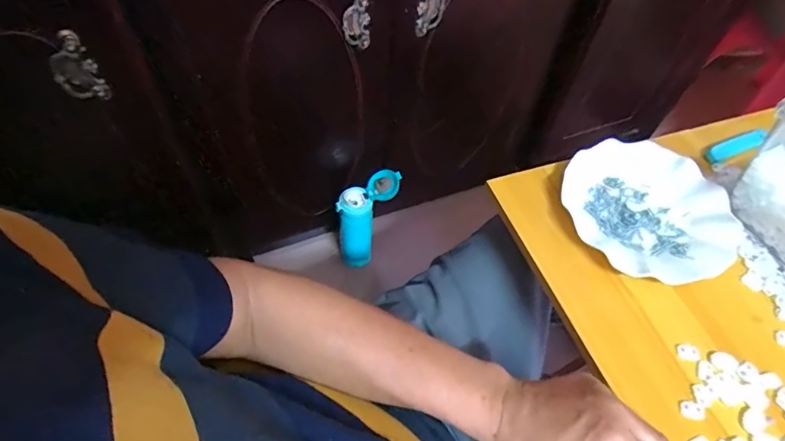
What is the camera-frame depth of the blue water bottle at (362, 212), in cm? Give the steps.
Opposite edges: (388, 169), (348, 266)
Real size across the line of sight ≈ 21.0 cm
Apparent size = √((388 - 348)² + (266 - 169)²) = 105 px
Focal length ≈ 480 px
Distance from the camera = focal length · real size / apparent size = 480 · 21.0 / 105 = 96.0 cm
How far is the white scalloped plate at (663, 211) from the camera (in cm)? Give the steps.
Opposite edges: (561, 201), (730, 202)
Real size across the line of sight ≈ 18.8 cm
Apparent size = √((730 - 561)² + (202 - 201)²) = 169 px
Distance from the camera = focal length · real size / apparent size = 480 · 18.8 / 169 = 53.4 cm
